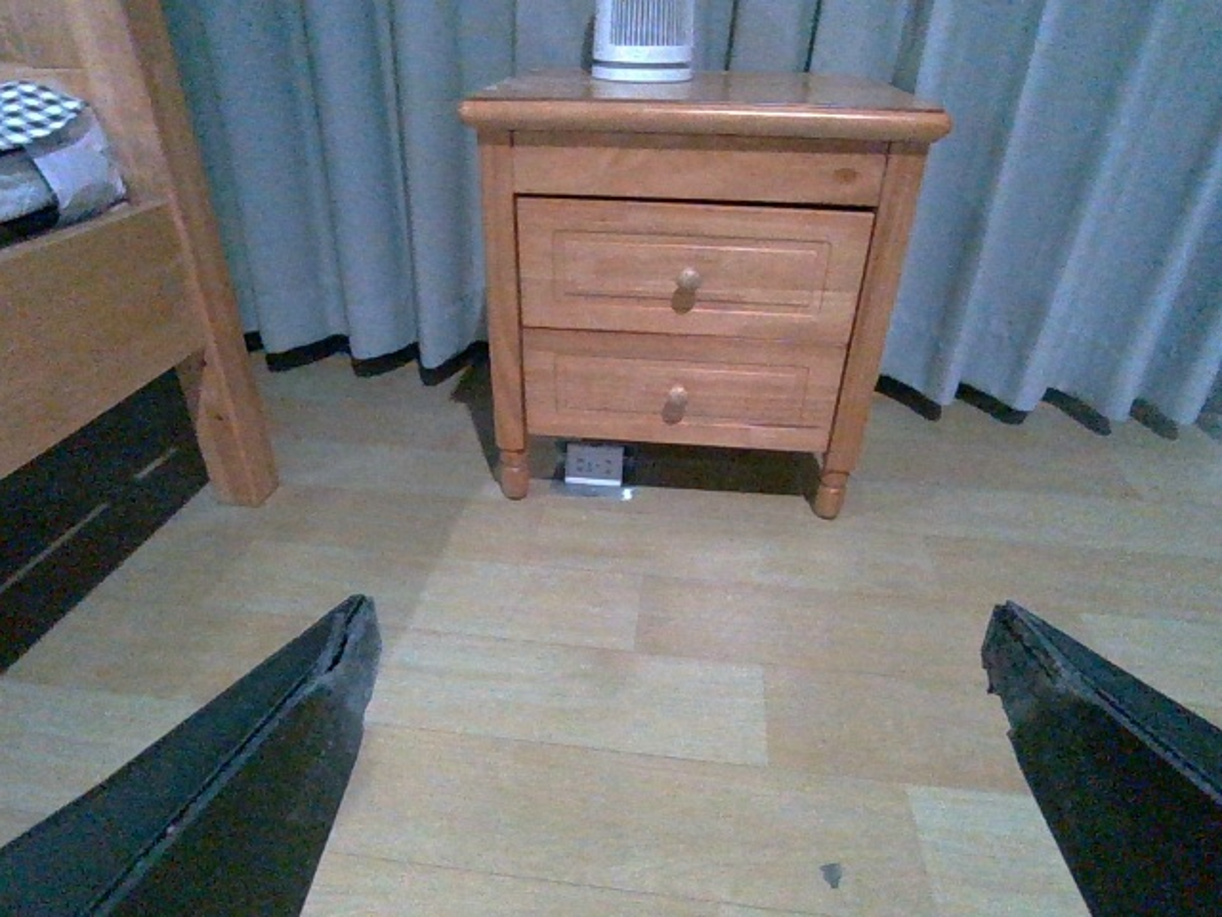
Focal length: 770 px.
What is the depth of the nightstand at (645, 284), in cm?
82.3
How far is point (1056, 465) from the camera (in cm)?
111.2
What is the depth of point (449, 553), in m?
0.936
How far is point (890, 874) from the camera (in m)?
0.592
